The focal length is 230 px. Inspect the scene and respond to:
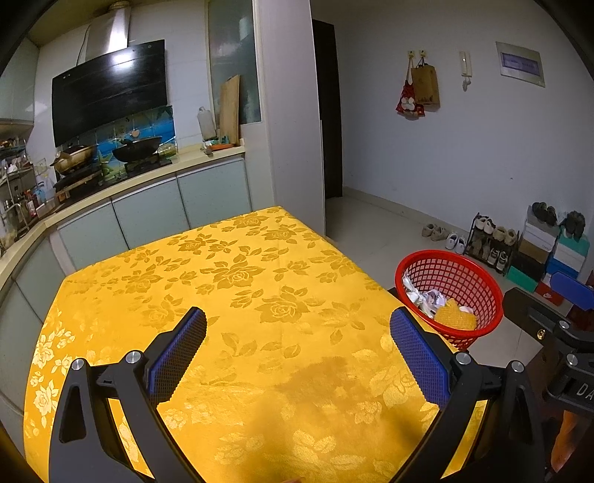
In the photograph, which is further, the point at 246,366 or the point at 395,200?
the point at 395,200

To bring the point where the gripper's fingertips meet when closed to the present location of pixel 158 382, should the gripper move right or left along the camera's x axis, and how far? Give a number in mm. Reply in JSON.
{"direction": "left", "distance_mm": 48}

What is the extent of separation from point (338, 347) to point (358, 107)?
2.359 meters

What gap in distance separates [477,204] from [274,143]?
1623 mm

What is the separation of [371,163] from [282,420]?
7.791 feet

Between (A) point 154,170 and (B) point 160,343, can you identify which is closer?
(B) point 160,343

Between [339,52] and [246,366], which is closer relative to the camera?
[246,366]

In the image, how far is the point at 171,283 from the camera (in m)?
0.354

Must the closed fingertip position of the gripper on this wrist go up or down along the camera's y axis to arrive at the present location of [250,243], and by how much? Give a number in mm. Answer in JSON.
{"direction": "up", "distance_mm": 41}

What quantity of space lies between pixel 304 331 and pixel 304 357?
37 mm

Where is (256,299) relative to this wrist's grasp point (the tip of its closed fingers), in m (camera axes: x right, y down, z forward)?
(-0.057, 0.040, 0.188)

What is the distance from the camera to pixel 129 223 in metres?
0.920

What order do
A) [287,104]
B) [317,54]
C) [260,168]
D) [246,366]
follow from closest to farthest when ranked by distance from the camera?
[246,366], [287,104], [260,168], [317,54]

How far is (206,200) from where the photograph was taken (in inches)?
45.03

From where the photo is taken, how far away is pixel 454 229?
1.645 metres

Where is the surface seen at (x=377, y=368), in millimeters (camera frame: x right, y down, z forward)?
(86, 129, 209)

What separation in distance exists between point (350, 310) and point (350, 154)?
93.57 inches

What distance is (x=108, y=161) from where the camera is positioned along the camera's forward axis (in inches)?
42.97

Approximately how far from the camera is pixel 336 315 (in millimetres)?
281

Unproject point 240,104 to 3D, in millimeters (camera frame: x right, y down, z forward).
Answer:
(-310, -778, 1053)

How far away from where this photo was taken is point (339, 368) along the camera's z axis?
216mm

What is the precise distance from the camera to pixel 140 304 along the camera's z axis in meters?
0.310

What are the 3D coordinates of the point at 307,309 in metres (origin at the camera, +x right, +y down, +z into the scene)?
(0.014, 0.082, 0.294)

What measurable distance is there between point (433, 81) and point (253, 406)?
2058 mm

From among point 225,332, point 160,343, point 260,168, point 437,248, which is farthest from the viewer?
point 437,248

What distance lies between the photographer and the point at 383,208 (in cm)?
220.7

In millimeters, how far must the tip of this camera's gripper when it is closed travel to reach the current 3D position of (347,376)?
135
